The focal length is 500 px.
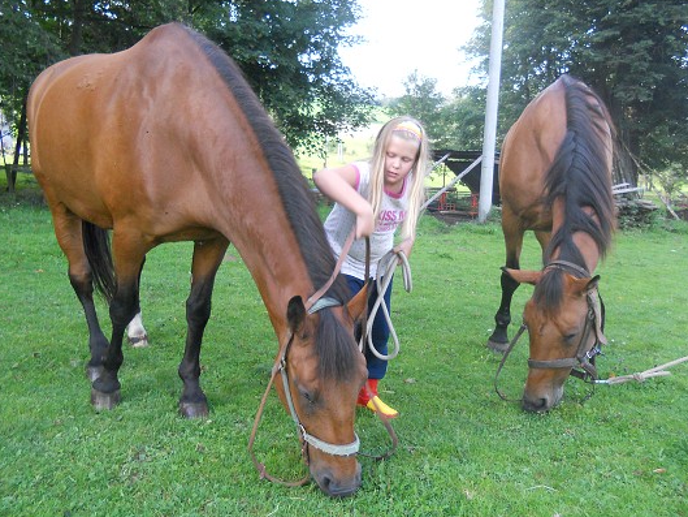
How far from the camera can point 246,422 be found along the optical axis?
3238 millimetres

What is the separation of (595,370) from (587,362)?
0.10m

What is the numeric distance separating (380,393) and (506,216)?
2313 millimetres

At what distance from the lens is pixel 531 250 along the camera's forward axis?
35.8 feet

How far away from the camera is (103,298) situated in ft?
14.9

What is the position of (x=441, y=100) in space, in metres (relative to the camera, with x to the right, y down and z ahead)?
(5.25, -8.46, 26.93)

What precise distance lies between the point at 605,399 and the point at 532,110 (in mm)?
2783

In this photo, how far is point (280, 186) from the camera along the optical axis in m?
2.50

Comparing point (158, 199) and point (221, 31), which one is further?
point (221, 31)

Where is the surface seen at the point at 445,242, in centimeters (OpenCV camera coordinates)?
(232, -36, 1146)

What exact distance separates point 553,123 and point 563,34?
16196mm

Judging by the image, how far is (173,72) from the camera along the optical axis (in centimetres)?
304

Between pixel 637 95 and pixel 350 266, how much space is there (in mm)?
17237

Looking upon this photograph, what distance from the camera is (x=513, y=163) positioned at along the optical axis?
488cm

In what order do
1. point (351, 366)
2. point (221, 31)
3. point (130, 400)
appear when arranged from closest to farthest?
1. point (351, 366)
2. point (130, 400)
3. point (221, 31)

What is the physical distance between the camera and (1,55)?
33.2 ft

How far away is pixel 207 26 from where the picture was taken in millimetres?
13422

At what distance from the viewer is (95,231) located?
4.34 meters

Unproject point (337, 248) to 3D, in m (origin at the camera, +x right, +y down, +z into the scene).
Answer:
(-0.04, -0.07, 3.15)

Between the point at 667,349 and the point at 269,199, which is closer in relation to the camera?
the point at 269,199

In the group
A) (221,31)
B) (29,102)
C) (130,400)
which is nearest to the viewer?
(130,400)

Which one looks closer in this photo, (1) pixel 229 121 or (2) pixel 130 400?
(1) pixel 229 121

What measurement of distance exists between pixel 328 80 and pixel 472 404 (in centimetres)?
1429
